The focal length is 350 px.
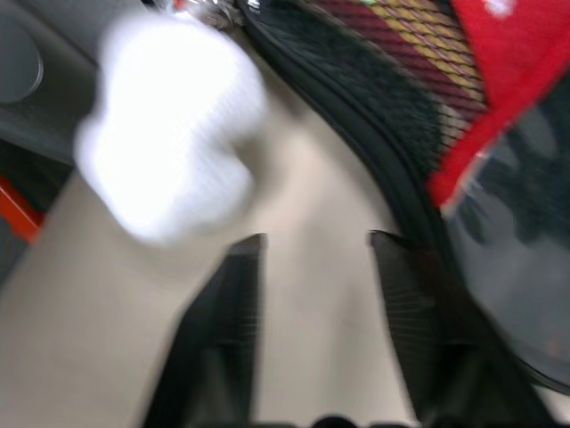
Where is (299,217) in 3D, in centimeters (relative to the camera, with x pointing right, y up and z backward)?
(0.8, -0.1, -15.0)

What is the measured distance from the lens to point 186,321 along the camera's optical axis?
2.58 inches

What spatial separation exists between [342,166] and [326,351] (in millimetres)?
77

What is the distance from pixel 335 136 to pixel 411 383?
10.3 cm

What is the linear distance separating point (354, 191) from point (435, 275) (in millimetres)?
83

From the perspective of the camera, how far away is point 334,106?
0.146m

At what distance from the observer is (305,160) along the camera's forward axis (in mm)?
149

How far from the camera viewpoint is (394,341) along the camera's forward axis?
85mm

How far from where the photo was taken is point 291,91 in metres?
0.144

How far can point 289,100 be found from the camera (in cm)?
14.4

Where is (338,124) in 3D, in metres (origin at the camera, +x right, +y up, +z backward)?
(0.025, 0.038, -0.148)

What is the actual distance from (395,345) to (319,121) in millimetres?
96

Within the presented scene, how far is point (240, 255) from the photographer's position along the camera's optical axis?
83 millimetres

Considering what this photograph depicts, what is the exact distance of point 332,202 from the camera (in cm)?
15.2

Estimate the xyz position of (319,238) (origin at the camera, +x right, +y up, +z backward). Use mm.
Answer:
(17, -10, -151)

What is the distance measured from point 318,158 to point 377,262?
0.062 meters

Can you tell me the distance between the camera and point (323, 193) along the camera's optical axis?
0.152 m
